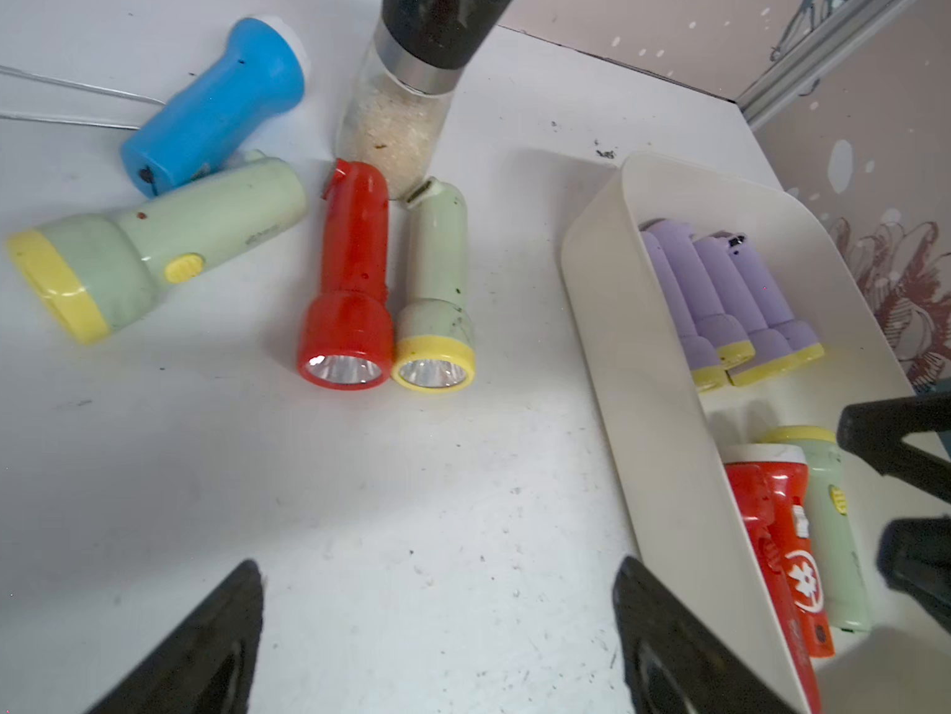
Tool tip up/down in camera frame to the jar at (440,11)	Up.
forward reach from the gripper tips to the red flashlight at (345,347)	10.3 cm.
left or right from the gripper to the red flashlight at (345,347)	Left.
